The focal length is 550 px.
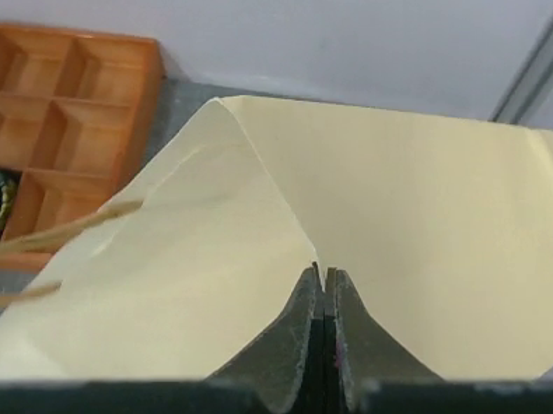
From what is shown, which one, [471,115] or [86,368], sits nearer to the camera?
[86,368]

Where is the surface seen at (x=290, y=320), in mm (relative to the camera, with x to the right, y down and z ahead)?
(3, 22, 107)

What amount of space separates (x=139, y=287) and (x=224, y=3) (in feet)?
1.222

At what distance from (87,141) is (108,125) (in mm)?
30

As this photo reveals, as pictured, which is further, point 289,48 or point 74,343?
point 289,48

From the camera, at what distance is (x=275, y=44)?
0.586m

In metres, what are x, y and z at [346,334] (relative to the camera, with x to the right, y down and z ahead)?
(0.013, 0.023, 0.097)

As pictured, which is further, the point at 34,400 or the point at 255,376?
the point at 255,376

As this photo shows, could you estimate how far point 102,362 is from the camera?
0.262m

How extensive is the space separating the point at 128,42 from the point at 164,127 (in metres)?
0.101

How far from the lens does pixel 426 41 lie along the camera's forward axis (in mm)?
534

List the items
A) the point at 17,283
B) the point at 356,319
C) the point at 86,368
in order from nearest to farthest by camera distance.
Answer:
the point at 356,319, the point at 86,368, the point at 17,283

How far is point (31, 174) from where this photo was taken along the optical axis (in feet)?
1.831

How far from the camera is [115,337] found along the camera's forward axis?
0.264 m

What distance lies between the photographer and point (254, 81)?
652mm

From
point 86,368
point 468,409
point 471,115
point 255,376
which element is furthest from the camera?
point 471,115

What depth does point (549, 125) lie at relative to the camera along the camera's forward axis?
50.2cm

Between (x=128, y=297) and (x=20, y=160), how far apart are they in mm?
412

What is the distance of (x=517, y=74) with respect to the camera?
54.7cm

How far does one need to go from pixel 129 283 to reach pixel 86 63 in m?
0.459

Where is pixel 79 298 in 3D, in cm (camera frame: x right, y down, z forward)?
(-9.2, 4.3, 26.7)

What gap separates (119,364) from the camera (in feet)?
0.857

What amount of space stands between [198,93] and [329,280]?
1.808 feet
